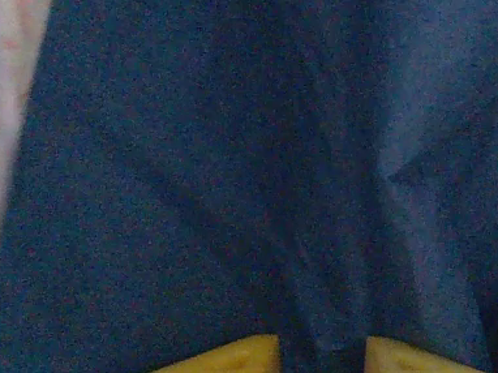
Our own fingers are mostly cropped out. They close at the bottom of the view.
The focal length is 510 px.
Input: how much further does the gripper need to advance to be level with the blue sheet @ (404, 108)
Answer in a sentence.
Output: Projected onto the approach axis, the distance from the fingertips to the blue sheet @ (404, 108) comes to 6 millimeters.
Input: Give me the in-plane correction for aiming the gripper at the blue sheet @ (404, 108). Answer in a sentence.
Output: In the plane at right angles to the fingers, the tool must move to align with the blue sheet @ (404, 108) by 12 millimeters to the right and 47 millimeters up.
